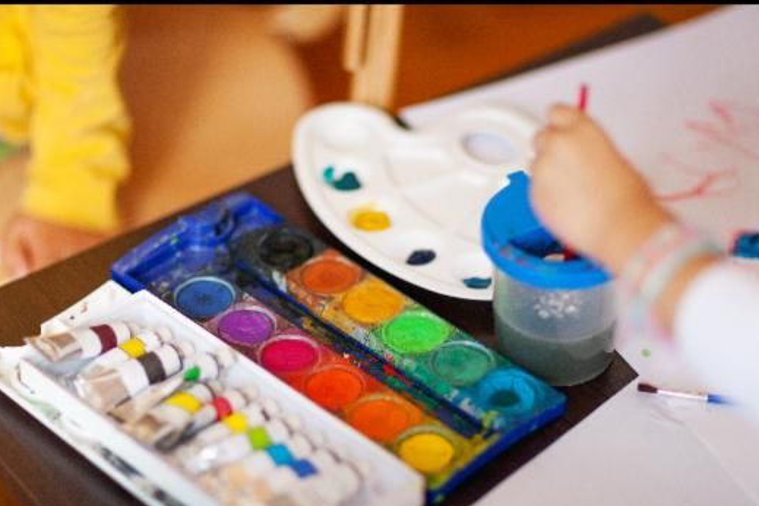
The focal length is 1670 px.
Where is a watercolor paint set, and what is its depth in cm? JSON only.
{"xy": [344, 337], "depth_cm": 82.8}
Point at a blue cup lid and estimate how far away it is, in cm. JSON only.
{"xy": [530, 243], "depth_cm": 81.0}
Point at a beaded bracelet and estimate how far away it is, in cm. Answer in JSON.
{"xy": [660, 271], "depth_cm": 70.9}
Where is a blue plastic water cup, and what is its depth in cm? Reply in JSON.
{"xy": [546, 294], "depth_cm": 79.6}
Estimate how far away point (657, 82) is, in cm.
105.0
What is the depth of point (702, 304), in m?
0.694
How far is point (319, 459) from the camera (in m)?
0.744
